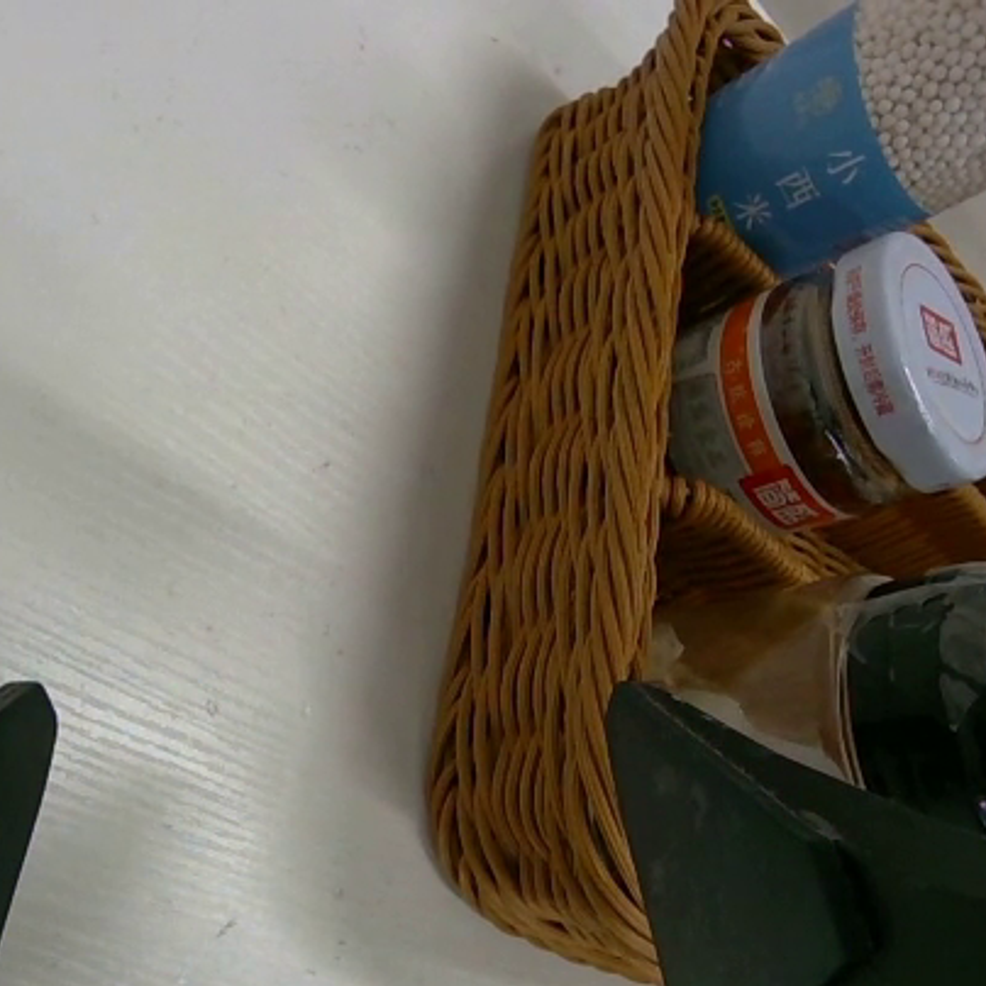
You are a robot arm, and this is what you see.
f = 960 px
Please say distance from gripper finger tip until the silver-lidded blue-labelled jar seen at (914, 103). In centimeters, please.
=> 21.0
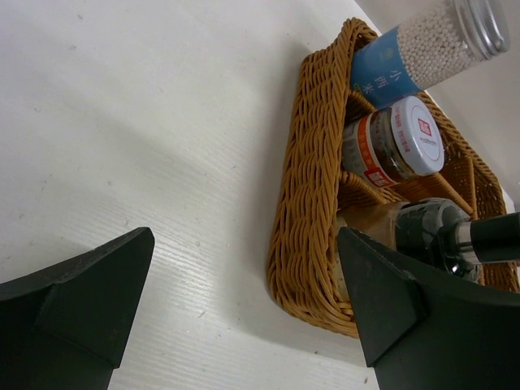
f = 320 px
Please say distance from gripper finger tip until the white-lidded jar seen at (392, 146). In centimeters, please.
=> 14.3
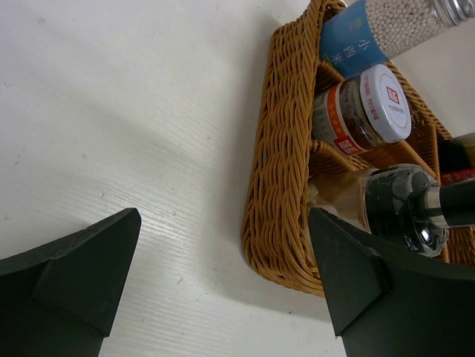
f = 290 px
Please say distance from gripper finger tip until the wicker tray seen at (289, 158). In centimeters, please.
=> 8.4
